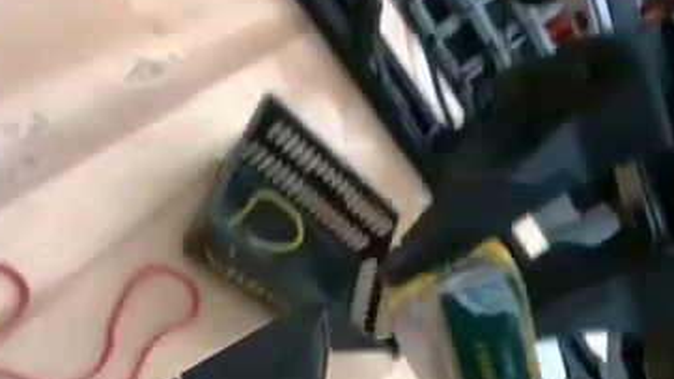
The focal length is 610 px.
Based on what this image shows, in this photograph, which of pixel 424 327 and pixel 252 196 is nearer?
pixel 424 327

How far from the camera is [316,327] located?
0.096 m

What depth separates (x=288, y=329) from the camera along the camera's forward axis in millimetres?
92

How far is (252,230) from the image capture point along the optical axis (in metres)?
0.401

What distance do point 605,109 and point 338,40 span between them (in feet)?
1.485

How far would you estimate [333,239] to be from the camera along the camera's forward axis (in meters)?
0.452

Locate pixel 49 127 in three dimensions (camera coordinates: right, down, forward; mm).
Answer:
(-146, -31, 337)

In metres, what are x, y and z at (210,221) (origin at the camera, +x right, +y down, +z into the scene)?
(-0.064, 0.017, 0.323)

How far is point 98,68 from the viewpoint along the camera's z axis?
14.82 inches

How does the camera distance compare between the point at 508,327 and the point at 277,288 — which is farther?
the point at 277,288

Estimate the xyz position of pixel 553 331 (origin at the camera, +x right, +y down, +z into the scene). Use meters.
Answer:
(0.056, 0.037, 0.148)

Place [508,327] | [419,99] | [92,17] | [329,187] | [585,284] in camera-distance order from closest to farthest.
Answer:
[508,327]
[585,284]
[92,17]
[329,187]
[419,99]

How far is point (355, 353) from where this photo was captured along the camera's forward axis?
1.396 feet

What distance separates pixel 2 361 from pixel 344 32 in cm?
39.8

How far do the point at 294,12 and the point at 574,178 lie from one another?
17.74 inches

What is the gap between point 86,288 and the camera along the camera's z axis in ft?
1.023

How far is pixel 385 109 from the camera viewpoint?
0.583 m

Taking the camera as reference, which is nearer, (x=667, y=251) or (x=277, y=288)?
(x=667, y=251)

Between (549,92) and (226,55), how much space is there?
1.125 ft

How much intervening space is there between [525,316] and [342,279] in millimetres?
336

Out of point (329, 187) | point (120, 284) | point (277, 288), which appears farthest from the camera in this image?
point (329, 187)

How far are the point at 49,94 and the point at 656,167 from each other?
1.004ft

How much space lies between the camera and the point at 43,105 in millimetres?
341
